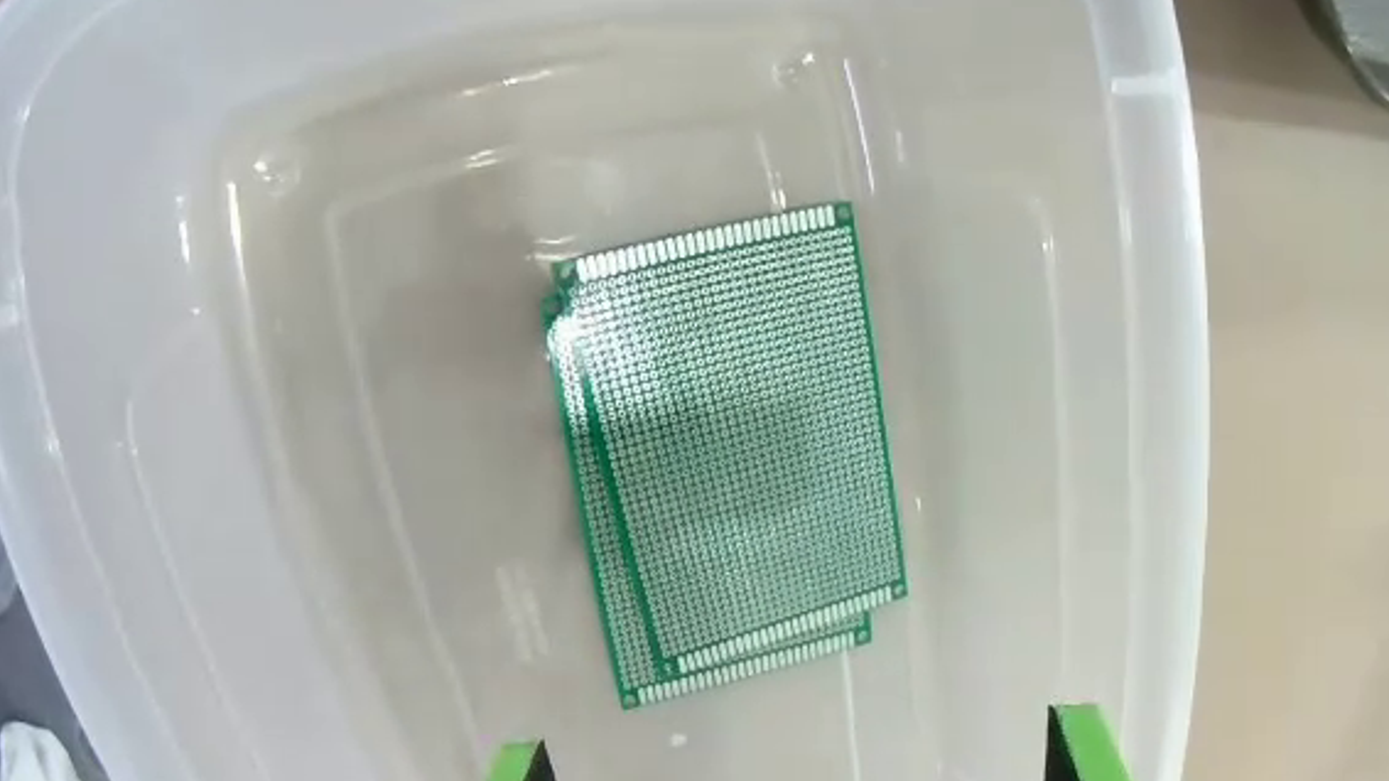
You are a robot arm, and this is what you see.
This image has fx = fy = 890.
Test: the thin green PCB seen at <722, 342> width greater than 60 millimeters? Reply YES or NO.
YES
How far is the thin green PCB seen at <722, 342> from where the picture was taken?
about 22.9 centimeters
